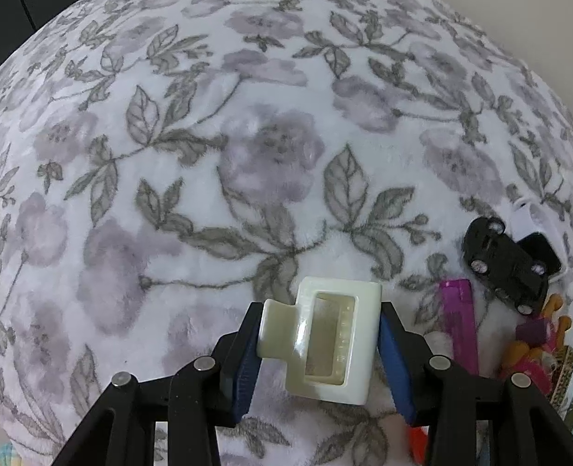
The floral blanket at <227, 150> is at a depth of 163 millimeters.
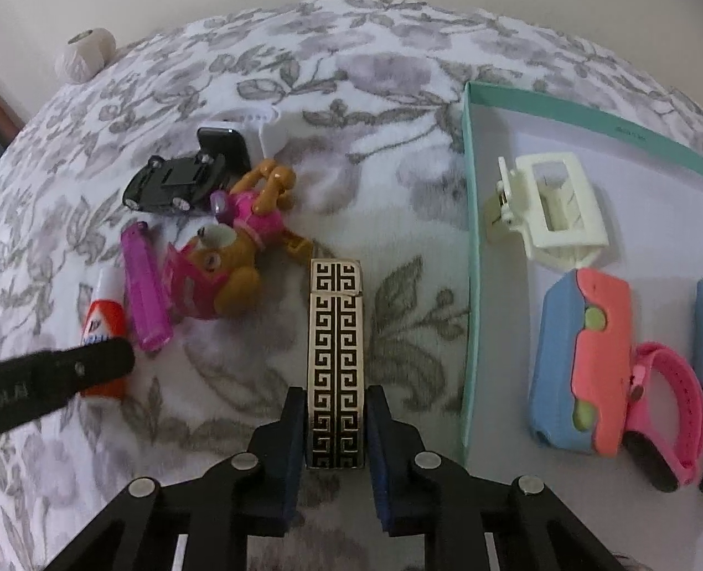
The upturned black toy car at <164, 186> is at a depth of 158 millimeters.
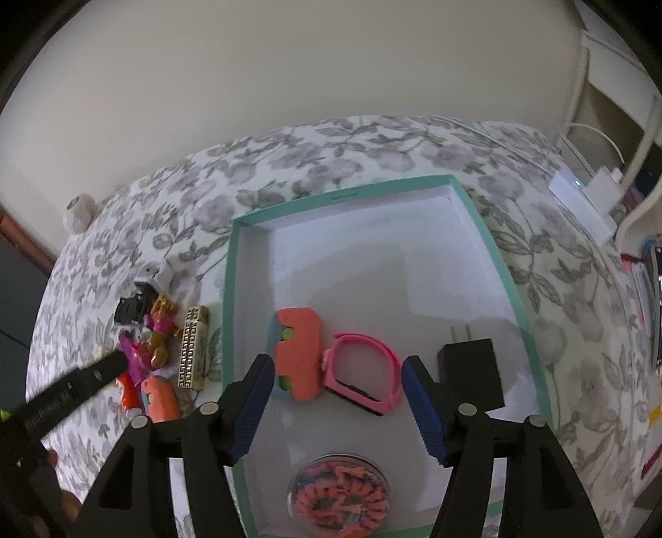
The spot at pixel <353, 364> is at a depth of 187 millimeters.
